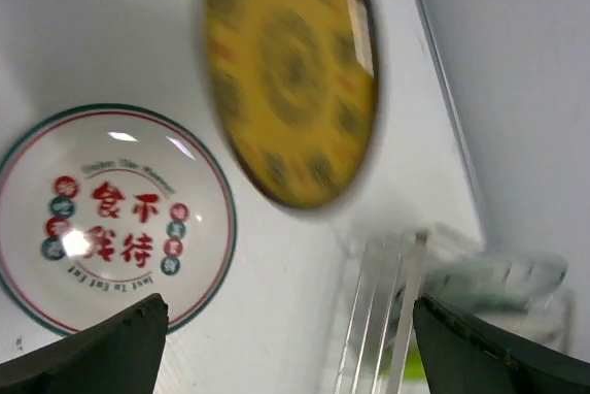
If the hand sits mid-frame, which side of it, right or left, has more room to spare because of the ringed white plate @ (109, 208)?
right
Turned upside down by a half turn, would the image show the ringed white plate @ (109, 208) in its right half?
yes
